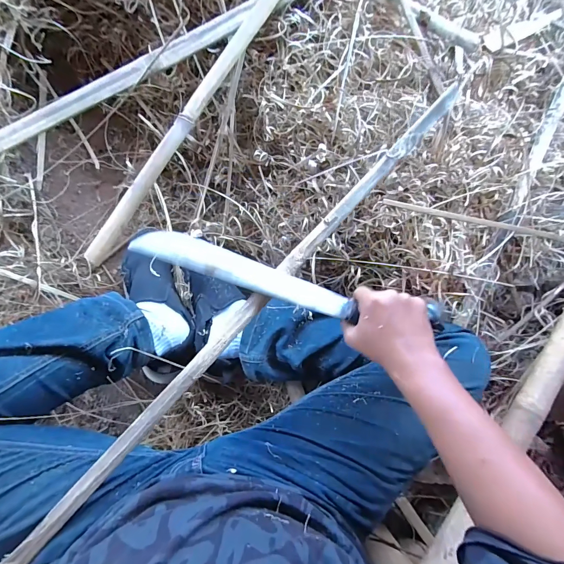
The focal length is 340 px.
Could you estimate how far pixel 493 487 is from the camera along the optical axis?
0.963ft

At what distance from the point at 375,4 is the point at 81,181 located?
23.20 inches

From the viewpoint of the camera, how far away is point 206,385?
2.004 feet

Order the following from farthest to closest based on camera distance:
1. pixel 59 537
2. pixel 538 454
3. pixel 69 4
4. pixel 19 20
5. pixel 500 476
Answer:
pixel 538 454, pixel 69 4, pixel 19 20, pixel 59 537, pixel 500 476

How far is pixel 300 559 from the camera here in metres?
0.283

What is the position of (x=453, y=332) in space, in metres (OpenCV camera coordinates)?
(0.257, 0.075, 0.506)

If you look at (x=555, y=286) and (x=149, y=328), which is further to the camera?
(x=555, y=286)

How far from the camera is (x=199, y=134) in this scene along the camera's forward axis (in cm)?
62.2

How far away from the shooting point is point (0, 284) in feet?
1.830

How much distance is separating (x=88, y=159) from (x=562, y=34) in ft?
3.228

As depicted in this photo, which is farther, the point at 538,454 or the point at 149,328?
the point at 538,454

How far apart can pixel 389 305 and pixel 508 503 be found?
199 millimetres

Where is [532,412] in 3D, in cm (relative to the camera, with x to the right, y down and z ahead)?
(35.6, 18.5, 47.7)

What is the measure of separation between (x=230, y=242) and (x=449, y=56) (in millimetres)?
526

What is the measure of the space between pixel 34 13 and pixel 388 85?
0.562 metres

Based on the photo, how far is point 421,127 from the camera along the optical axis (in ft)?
1.579

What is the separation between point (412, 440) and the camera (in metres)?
0.448

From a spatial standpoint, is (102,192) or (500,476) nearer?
(500,476)

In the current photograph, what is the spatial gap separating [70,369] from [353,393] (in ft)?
1.277

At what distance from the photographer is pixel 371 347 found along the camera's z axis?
38.6cm

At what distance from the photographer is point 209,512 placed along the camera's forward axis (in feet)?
1.010

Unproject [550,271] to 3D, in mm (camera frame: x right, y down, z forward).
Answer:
(553, -22, 694)

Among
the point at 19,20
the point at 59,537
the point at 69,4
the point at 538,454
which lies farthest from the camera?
the point at 538,454
